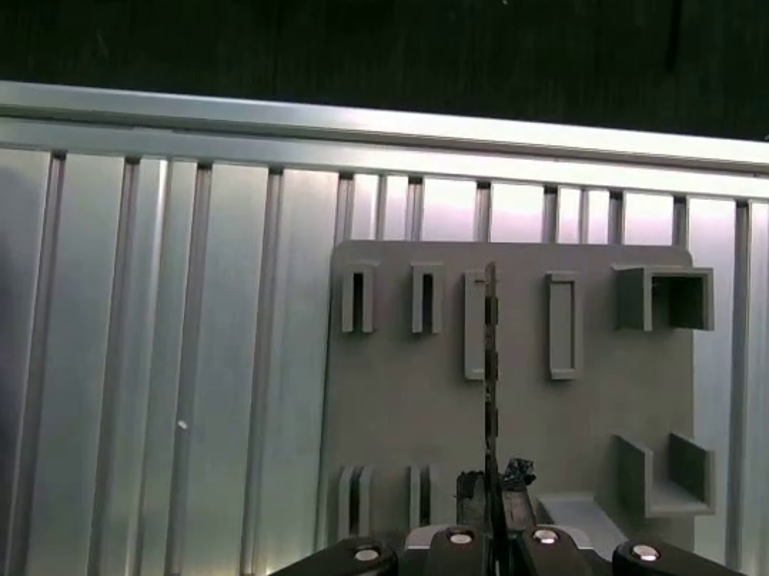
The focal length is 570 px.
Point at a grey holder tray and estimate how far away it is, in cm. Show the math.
Pixel: (597, 318)
Edges: (326, 389), (691, 397)
Apparent size = sqrt((691 - 326)^2 + (397 - 389)^2) = 365 px
Physical size: about 20.8 cm
Depth = focal length * physical size / apparent size = 570 * 20.8 / 365 = 32.5 cm
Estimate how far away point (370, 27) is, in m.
1.138
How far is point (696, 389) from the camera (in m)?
0.331
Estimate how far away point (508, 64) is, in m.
1.157
